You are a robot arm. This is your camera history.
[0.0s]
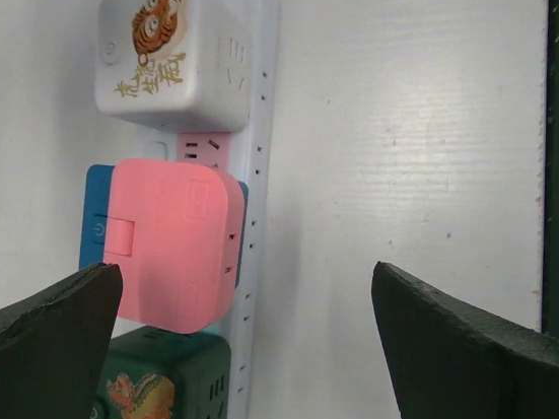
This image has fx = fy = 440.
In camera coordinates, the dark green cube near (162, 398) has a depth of 7 inches.
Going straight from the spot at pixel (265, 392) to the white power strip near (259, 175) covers 5 inches.
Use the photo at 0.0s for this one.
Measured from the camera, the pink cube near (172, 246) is 7 inches away.
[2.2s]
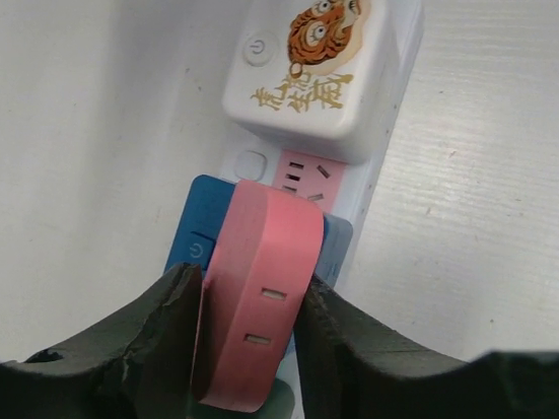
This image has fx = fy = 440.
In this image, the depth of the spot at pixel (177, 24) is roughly 12 inches.
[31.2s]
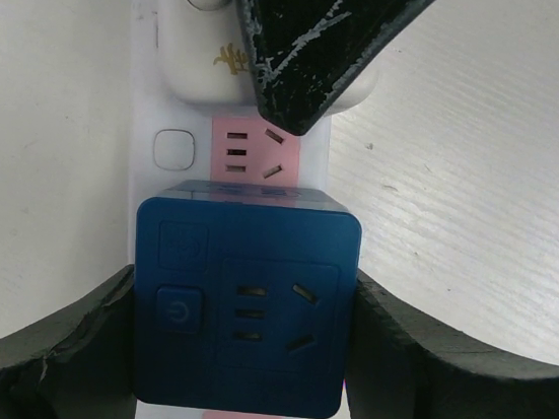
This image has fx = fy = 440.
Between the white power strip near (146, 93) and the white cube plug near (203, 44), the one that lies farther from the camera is the white power strip.
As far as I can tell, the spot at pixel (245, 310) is 4 inches from the camera.
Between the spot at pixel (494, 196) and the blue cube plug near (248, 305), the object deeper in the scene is the spot at pixel (494, 196).
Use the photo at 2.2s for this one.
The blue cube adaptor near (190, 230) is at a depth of 7 inches.
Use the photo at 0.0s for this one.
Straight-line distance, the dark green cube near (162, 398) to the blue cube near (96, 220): 3 inches.
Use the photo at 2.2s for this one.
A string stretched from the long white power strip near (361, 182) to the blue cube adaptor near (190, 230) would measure 3 inches.
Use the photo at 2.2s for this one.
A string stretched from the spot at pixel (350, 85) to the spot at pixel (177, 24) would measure 7 inches.
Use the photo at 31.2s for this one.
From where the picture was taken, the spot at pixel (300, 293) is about 4 inches away.
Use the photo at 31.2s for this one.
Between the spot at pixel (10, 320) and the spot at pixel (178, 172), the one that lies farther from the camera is the spot at pixel (10, 320).
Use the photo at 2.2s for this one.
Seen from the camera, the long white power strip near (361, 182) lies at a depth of 9 inches.
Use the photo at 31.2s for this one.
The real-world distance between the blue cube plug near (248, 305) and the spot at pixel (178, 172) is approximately 3 inches.
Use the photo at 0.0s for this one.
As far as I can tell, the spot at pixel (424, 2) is 9 inches from the camera.
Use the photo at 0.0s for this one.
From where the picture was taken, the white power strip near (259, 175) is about 10 inches away.
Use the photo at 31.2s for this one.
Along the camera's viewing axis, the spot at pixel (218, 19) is 4 inches out.
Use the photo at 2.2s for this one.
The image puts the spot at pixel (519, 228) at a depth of 9 inches.
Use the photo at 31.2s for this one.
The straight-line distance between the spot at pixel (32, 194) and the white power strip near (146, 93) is 3 inches.
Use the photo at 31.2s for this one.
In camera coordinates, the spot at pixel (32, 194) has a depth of 8 inches.
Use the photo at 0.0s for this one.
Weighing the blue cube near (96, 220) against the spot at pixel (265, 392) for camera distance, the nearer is the blue cube near (96, 220).
